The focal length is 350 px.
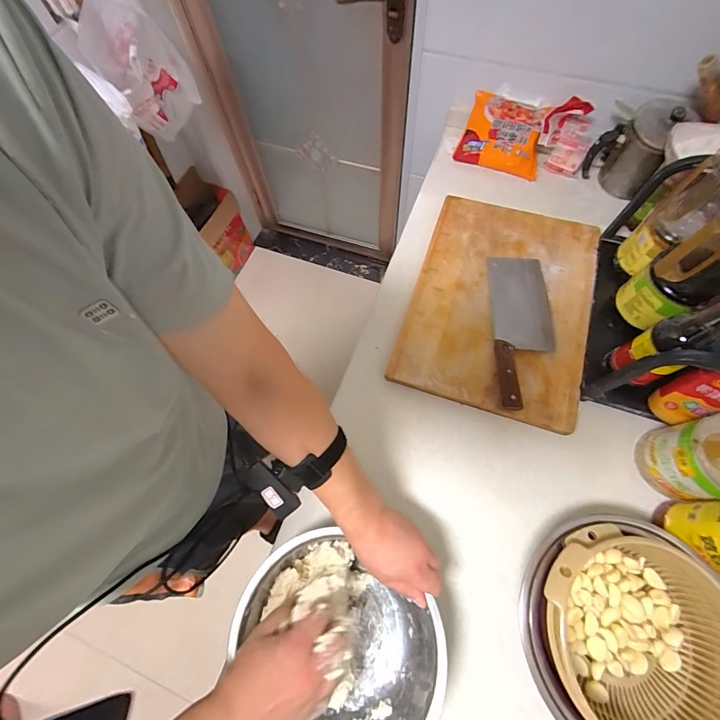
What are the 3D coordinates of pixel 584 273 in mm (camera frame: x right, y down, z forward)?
(421, -162, 656)

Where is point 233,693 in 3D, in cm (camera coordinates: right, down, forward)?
(-11.6, 30.6, 32.2)

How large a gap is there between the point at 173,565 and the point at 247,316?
1.360ft

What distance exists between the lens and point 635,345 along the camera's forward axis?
50.2cm

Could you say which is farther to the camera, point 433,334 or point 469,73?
point 469,73

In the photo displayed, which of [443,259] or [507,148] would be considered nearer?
[443,259]

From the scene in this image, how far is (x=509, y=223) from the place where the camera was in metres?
0.709

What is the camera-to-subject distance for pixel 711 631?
40.6 cm

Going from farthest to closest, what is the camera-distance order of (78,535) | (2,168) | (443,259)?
1. (443,259)
2. (78,535)
3. (2,168)

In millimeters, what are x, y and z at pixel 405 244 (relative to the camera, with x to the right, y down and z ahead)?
(95, -241, 731)

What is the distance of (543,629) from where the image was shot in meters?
0.393

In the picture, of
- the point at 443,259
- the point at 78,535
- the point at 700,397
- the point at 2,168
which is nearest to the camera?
the point at 2,168

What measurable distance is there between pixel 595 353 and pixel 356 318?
2.835ft

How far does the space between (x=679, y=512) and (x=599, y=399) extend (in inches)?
6.89

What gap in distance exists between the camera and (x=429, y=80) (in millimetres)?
861

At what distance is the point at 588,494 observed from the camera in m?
0.529

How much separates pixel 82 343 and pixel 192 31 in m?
1.296

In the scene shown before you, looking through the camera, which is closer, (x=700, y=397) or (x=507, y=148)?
(x=700, y=397)

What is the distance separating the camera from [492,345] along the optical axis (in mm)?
607

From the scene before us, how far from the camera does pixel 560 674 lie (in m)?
0.375

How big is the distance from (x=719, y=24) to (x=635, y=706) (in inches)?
54.87

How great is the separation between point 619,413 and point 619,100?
2.005 ft

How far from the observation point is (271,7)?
0.891m
